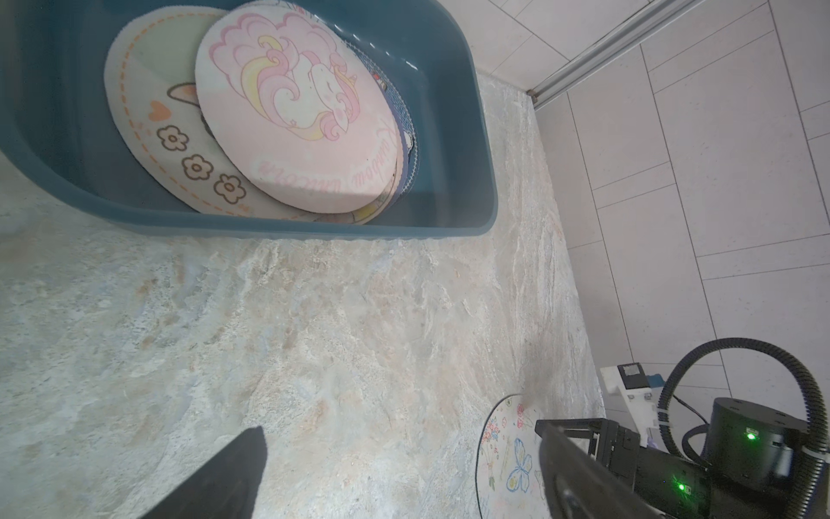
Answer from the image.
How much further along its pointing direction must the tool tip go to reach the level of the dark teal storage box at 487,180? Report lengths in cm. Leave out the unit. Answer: 26.5
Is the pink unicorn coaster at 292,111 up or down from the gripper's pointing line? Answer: up
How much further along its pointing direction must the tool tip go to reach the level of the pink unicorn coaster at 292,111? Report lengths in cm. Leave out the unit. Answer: 21.5
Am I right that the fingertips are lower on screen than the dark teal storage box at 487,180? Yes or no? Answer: yes
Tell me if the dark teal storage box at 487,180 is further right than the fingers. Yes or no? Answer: yes
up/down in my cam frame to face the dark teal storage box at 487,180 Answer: up
